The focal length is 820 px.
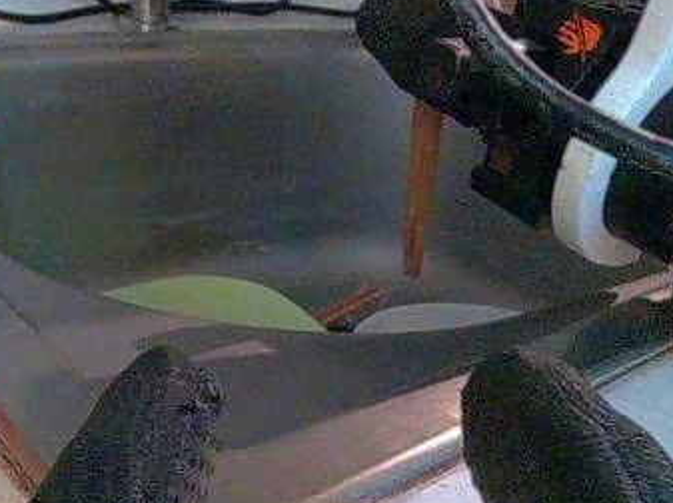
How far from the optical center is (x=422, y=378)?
0.573 feet

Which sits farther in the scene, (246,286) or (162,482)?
(246,286)

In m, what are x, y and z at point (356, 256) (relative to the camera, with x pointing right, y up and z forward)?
(0.016, -0.005, 0.659)

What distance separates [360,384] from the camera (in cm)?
17.0

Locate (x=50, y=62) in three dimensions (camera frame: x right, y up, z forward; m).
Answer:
(-0.165, 0.109, 0.465)

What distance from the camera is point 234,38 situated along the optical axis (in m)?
0.567

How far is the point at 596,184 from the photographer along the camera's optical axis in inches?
8.20

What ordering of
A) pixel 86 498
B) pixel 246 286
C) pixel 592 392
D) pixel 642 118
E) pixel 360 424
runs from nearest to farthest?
pixel 86 498 < pixel 592 392 < pixel 360 424 < pixel 642 118 < pixel 246 286

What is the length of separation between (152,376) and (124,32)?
1.542 ft

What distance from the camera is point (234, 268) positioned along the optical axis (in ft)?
1.977

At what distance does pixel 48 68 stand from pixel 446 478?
39.7cm

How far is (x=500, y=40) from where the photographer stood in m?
0.150

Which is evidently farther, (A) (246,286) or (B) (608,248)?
(A) (246,286)

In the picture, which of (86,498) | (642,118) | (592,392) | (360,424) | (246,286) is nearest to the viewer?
(86,498)

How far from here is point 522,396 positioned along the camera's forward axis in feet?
0.298

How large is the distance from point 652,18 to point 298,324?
1.132ft

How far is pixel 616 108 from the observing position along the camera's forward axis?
0.199 m

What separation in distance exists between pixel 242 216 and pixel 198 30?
0.134 m

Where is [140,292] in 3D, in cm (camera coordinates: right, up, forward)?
(-13.0, -2.7, 52.6)

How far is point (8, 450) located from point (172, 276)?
0.427 metres

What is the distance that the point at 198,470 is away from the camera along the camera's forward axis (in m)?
0.088
